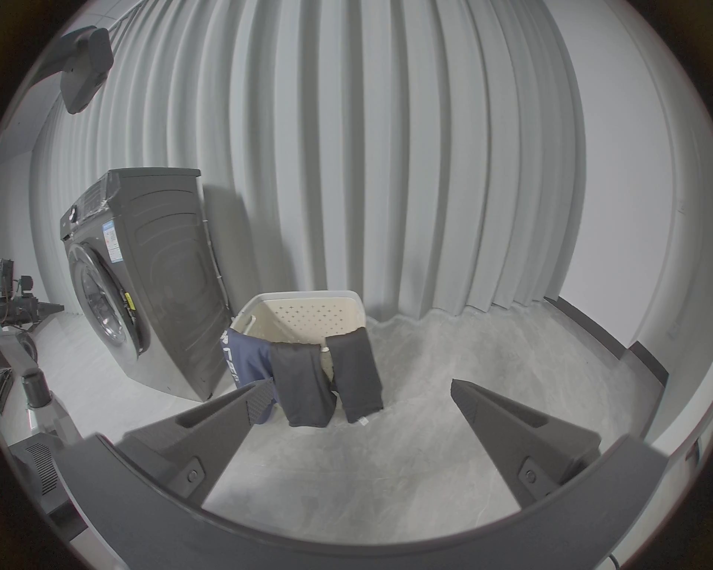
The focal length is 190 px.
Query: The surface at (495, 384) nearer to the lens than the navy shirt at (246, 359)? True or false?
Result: False.
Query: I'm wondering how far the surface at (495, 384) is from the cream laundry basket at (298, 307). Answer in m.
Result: I'd say 0.859 meters.
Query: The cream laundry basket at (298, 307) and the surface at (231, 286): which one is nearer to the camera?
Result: That would be the cream laundry basket at (298, 307).
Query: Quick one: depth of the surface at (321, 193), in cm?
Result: 81.8 centimeters or so.
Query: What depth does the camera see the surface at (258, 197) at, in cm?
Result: It's about 74.8 centimeters away.
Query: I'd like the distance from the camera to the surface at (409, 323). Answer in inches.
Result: Depth: 42.2 inches.
